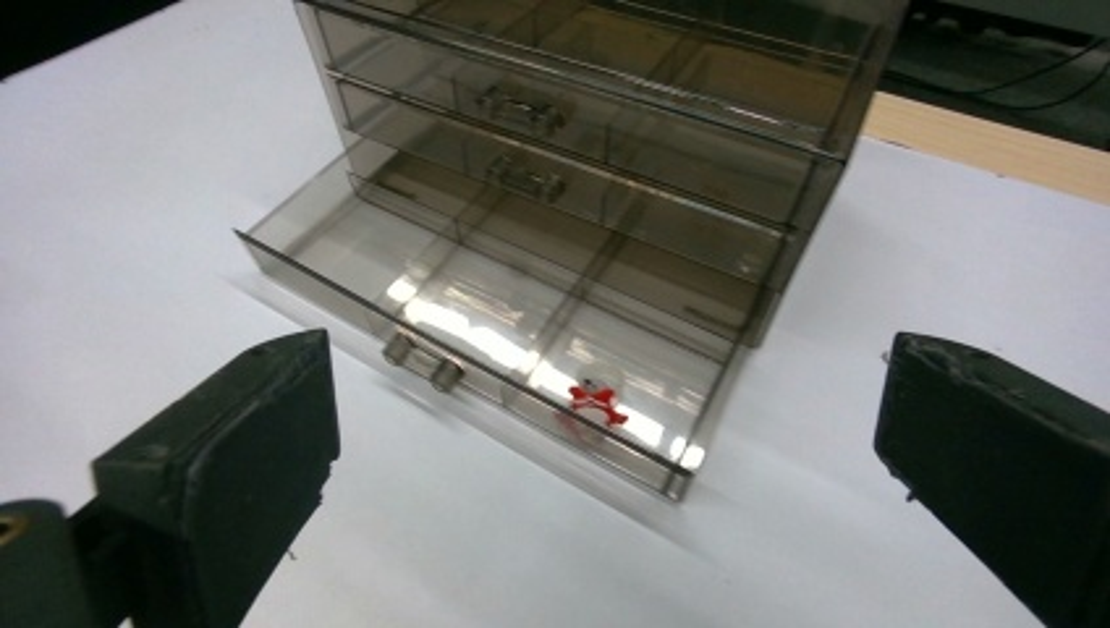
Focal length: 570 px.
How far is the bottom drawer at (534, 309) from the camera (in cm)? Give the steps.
Physical span ≈ 22.0 cm
Opposite edges: (292, 199), (714, 391)
Span in the image = √((714 − 292)² + (391 − 199)²) = 464 px
Depth = focal length × physical span ÷ span in the image = 570 × 22.0 ÷ 464 = 27.0 cm
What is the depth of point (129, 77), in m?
0.40
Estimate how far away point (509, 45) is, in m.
0.22
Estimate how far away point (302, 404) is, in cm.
7.6
